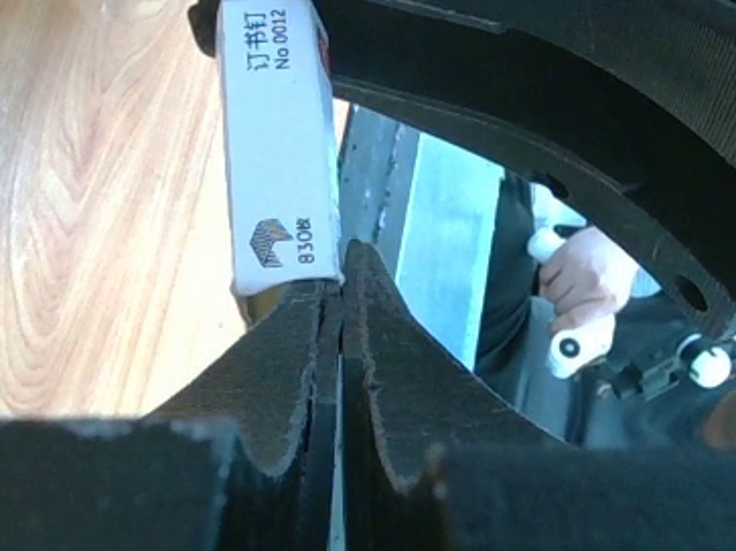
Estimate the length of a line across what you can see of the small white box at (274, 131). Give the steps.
Actual span ≈ 1.7 cm
Edge pixels: (225, 135), (334, 127)
Apparent span = √((334 − 225)² + (135 − 127)²) = 109 px
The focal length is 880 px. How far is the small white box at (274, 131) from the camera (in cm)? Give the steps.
Depth = focal length × actual span / apparent span = 880 × 1.7 / 109 = 13.7 cm
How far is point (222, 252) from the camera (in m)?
0.25
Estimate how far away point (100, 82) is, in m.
0.18
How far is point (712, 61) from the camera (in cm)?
11.0
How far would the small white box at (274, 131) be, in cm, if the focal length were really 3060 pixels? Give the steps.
Depth = focal length × actual span / apparent span = 3060 × 1.7 / 109 = 47.7 cm
